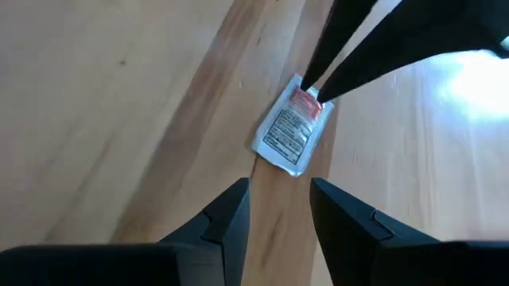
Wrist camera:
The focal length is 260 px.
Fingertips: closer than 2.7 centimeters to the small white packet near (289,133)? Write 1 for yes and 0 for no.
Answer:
0
